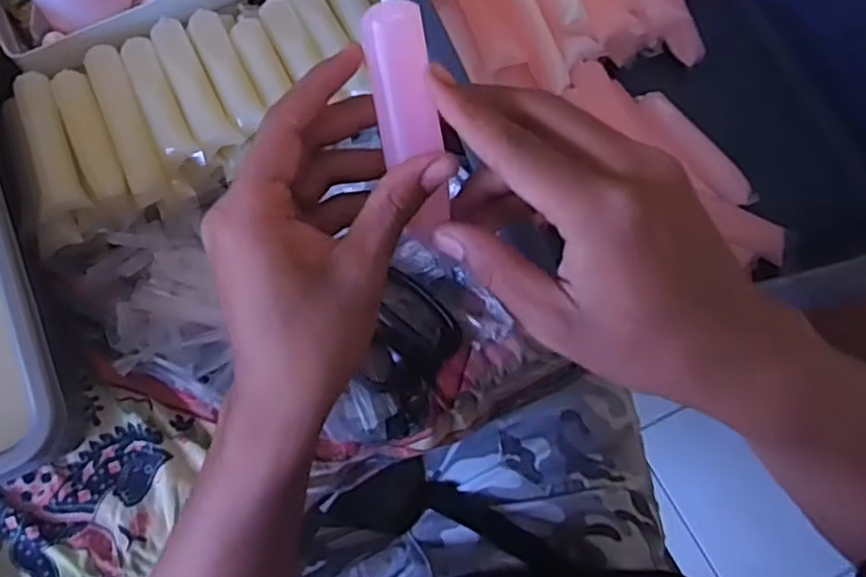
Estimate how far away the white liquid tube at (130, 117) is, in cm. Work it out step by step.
Edge pixels: (93, 47), (157, 200)
Physical span ≈ 11.5 cm
Span in pixels = √((157 − 93)² + (200 − 47)²) = 166 px
Focal length ≈ 690 px
Depth = focal length × physical span ÷ span in pixels = 690 × 11.5 ÷ 166 = 47.8 cm
